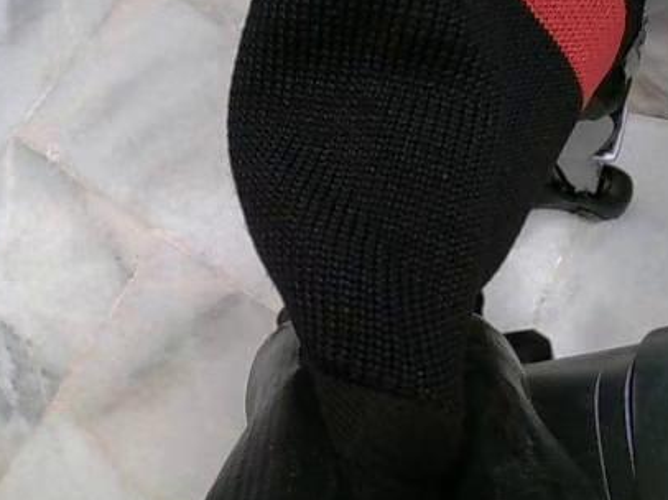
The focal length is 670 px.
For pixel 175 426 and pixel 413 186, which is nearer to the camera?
pixel 413 186

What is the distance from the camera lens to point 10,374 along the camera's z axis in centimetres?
78.7

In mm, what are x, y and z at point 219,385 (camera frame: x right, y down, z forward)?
(-133, 158, 763)

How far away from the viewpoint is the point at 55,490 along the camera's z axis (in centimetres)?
75.6

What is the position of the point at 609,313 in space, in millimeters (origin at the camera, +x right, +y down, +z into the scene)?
(305, 71, 736)

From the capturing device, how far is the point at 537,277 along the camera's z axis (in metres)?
0.748

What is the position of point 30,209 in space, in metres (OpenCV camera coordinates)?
(-0.375, -0.049, 0.824)

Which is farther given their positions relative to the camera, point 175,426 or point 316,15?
point 175,426

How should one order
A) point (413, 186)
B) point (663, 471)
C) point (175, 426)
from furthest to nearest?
point (175, 426), point (663, 471), point (413, 186)

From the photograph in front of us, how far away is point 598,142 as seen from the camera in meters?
0.544

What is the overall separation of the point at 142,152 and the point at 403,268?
81.0 centimetres

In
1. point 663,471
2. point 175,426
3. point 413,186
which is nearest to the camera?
point 413,186

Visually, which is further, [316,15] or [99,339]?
[99,339]

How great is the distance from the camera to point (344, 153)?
6.4cm

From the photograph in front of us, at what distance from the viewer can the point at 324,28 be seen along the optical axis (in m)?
0.066

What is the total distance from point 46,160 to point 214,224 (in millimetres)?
232

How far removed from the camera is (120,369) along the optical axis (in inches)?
30.56

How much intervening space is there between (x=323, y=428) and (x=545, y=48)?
0.046 metres

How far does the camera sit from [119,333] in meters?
0.784

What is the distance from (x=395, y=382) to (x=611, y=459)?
19.8cm

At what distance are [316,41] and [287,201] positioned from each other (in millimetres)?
16

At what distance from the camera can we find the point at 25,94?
855 mm
